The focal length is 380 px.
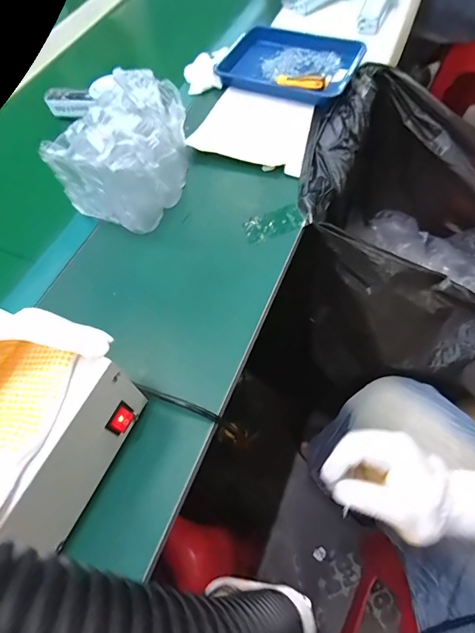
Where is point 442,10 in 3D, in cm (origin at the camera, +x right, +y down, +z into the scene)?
(58.5, -87.2, 107.4)

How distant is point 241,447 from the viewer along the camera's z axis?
92.5 cm

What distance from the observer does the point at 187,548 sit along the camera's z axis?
1.768 feet

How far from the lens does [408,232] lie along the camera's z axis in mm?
876

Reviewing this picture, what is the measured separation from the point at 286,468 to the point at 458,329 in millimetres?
606

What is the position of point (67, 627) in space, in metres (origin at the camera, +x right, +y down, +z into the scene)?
(-0.028, 0.051, 0.062)

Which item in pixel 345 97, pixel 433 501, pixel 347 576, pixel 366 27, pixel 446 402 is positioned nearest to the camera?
pixel 433 501

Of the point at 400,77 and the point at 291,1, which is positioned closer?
the point at 400,77

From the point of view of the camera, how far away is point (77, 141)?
41.6 centimetres

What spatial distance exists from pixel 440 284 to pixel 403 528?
1.073ft

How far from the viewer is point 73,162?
0.411m

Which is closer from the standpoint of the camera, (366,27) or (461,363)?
(461,363)

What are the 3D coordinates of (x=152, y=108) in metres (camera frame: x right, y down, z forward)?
(-0.100, -0.243, 0.442)

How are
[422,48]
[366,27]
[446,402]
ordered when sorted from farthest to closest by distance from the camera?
[422,48]
[366,27]
[446,402]

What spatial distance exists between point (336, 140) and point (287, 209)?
142 mm

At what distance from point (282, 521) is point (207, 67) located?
1.017 m

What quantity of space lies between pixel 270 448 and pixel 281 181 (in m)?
0.690

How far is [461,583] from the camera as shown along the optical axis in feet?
1.315

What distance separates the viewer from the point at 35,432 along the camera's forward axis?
25.8 centimetres

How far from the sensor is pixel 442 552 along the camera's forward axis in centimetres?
42.0

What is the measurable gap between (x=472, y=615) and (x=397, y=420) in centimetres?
20.2

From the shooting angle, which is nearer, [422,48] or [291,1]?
[291,1]

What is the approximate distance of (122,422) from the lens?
1.070 ft
